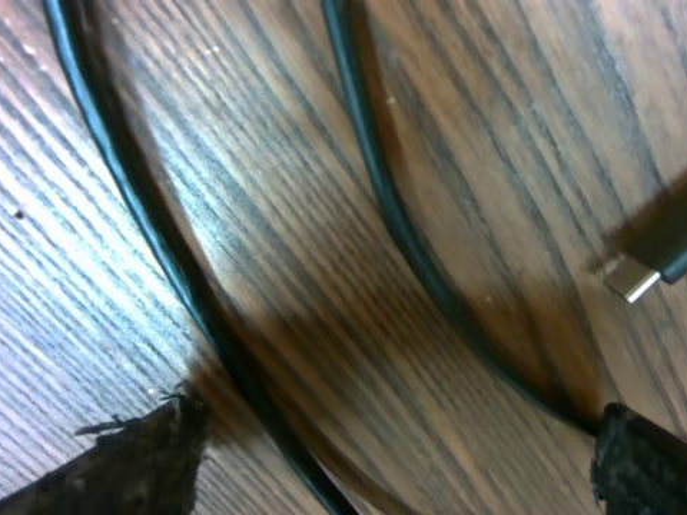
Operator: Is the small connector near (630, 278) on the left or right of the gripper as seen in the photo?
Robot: right
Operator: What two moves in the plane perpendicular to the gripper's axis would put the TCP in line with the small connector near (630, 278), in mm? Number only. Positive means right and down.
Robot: (42, -31)
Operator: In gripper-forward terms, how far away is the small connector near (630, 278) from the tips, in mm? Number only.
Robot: 5
